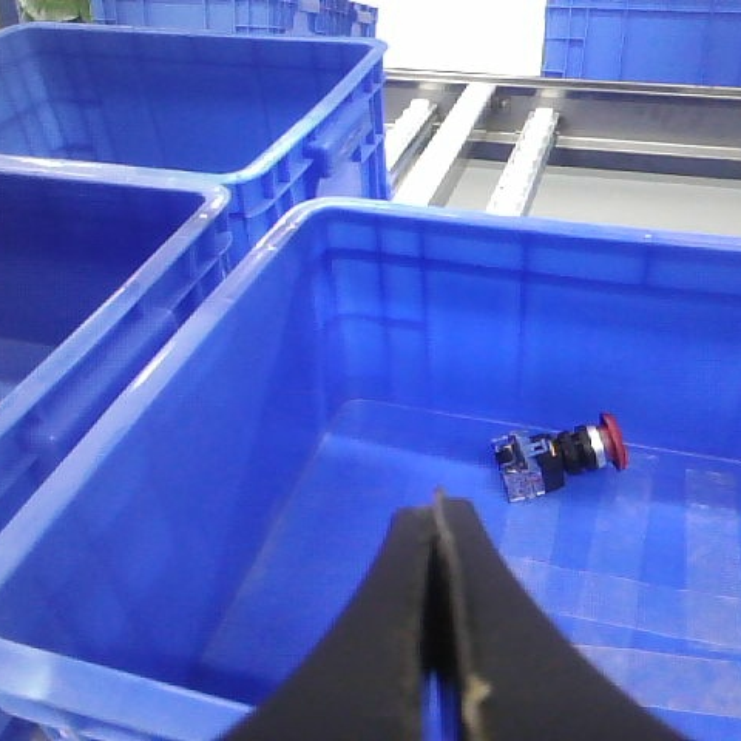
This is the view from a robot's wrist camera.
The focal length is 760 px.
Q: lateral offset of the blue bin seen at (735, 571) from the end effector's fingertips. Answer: right 17.6 centimetres
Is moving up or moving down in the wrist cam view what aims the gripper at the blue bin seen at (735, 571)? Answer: down
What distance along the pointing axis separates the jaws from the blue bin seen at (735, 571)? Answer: about 27.1 centimetres
